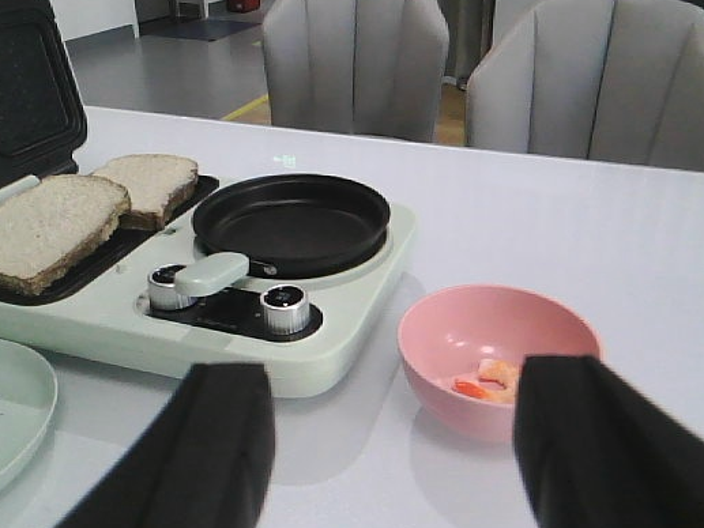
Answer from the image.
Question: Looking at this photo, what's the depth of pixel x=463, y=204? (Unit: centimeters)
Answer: 76.6 cm

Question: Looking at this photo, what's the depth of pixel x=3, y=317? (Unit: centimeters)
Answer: 48.9 cm

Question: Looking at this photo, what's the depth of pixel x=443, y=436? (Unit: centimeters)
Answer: 44.7 cm

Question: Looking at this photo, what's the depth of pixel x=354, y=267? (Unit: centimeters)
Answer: 51.7 cm

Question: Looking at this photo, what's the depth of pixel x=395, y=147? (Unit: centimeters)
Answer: 92.6 cm

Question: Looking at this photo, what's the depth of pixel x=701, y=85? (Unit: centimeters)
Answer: 113.3 cm

